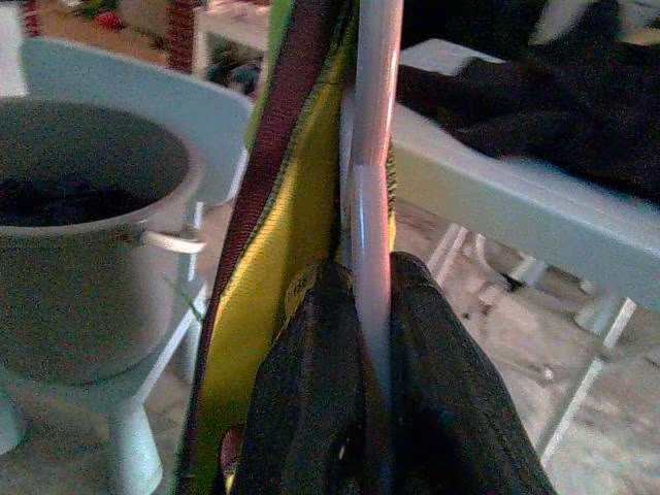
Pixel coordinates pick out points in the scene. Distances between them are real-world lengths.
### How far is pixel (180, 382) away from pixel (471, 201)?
0.794 meters

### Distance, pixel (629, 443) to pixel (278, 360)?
1.360 meters

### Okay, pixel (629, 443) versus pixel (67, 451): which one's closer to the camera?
pixel (67, 451)

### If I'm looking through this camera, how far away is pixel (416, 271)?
0.079 meters

